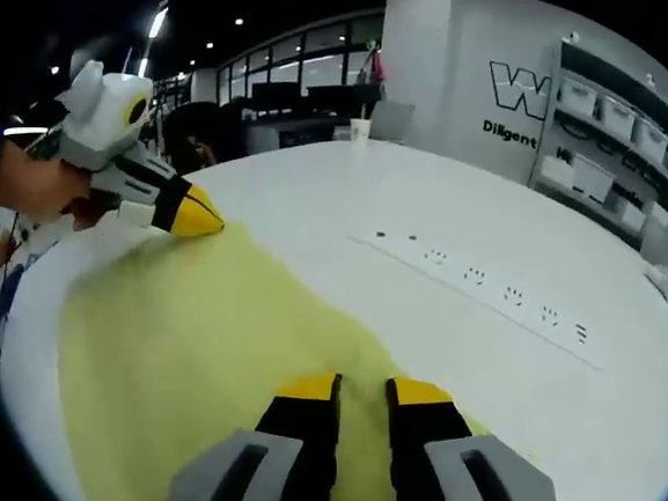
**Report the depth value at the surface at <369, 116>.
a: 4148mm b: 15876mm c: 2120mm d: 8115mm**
c

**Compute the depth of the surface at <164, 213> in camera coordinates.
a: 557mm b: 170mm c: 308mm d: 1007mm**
b

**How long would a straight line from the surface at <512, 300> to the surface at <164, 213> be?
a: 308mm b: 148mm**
a

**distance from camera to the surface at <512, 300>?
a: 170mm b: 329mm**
a

